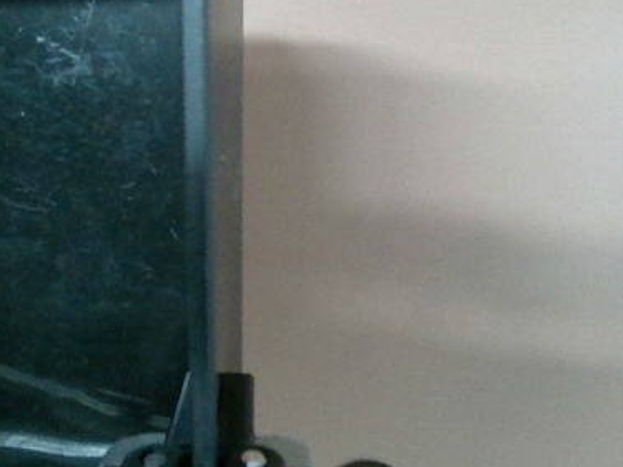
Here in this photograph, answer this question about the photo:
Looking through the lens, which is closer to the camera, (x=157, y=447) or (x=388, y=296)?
(x=157, y=447)

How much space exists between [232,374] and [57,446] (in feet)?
0.39

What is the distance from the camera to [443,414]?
319 mm

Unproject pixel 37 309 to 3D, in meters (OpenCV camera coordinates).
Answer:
(-0.098, 0.027, 0.227)

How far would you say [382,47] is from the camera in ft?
0.94

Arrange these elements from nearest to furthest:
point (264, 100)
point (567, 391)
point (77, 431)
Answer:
point (77, 431) < point (264, 100) < point (567, 391)

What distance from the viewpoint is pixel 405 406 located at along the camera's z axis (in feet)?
1.04

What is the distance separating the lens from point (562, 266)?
305mm

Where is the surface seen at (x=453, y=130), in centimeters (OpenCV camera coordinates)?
(6.4, -4.7, 29.4)

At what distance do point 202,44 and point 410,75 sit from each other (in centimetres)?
20.6

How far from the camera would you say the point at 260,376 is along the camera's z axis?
1.038 ft

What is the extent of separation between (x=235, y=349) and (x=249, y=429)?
4.0 centimetres

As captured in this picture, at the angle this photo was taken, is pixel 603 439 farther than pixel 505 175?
Yes

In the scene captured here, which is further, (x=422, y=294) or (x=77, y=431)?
(x=422, y=294)

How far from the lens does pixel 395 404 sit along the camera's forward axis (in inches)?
12.54

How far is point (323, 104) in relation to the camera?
29.2 centimetres

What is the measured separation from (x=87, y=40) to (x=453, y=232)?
0.18m

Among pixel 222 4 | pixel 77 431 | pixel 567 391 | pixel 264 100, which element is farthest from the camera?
pixel 567 391

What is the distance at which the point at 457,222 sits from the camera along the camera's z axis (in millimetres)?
302

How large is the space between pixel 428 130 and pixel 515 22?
0.06 m

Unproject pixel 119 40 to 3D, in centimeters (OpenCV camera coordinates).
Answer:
(-6.4, -6.4, 20.6)

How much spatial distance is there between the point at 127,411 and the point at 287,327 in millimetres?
96

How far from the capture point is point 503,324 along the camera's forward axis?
0.31m
